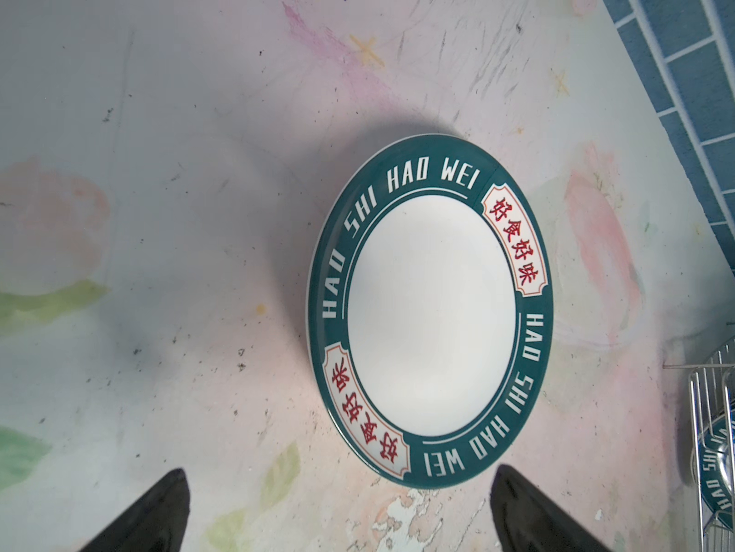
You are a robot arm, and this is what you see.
camera depth of the white plate at (429,309): 0.196m
depth of the point at (167,262): 0.124m
depth of the point at (627,380): 0.342m
camera depth of the point at (76,452): 0.103m
